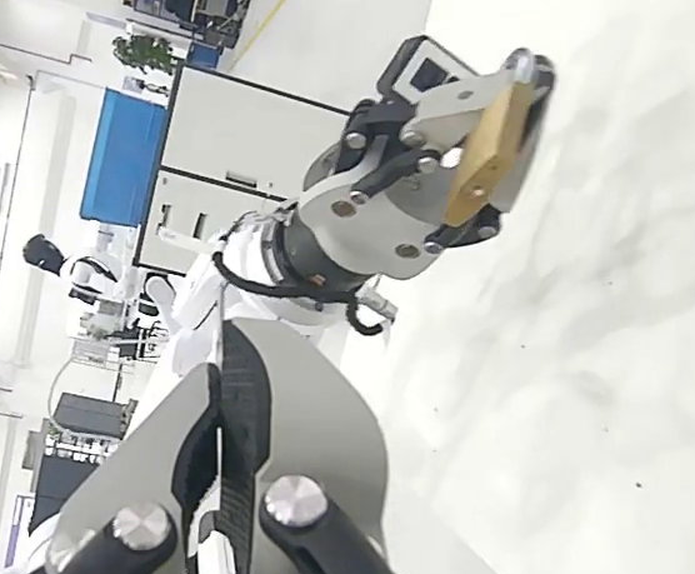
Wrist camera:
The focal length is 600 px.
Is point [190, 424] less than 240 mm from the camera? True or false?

true

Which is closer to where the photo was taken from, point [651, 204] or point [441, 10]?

Point [651, 204], I think.

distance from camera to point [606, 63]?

Looks like 403 mm.

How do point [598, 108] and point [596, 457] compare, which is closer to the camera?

The closer one is point [596, 457].

